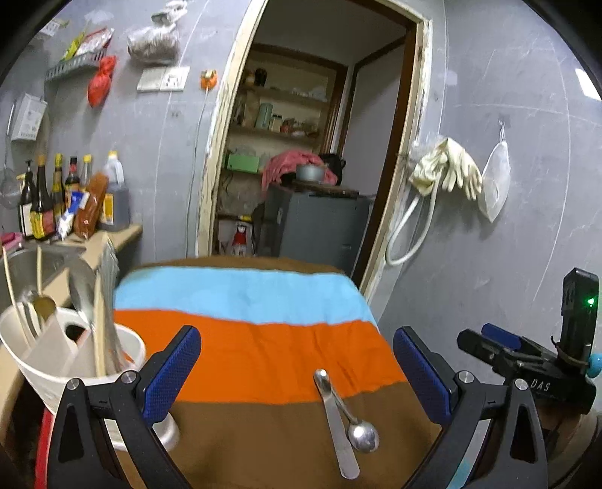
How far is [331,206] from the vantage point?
1198mm

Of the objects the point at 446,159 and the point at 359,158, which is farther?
the point at 359,158

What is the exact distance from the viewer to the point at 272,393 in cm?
25.3

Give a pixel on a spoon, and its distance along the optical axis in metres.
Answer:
(356, 425), 0.217 metres

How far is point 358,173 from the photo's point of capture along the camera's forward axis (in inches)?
58.06

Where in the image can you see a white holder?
(75,361)

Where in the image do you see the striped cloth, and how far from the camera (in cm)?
[263, 350], 31.7 cm

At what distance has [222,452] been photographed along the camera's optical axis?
16.4 centimetres

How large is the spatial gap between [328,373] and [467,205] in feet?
2.41

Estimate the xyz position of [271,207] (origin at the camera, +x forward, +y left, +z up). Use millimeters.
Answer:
(1405, 158, 338)

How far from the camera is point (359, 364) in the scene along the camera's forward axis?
33.0 centimetres

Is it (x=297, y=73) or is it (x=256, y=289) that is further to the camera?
(x=297, y=73)

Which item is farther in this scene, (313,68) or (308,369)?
(313,68)

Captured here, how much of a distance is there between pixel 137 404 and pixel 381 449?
261 millimetres

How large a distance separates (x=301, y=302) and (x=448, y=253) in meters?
0.62

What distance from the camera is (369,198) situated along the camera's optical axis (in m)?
1.29

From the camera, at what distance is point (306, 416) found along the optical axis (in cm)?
22.9

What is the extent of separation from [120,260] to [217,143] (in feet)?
1.79

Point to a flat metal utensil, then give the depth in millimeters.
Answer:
[334, 417], 231 millimeters

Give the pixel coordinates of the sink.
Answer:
[26, 263]

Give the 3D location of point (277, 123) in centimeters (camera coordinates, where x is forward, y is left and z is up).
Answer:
(175.9, 17.3, 121.1)

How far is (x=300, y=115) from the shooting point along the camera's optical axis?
5.867ft
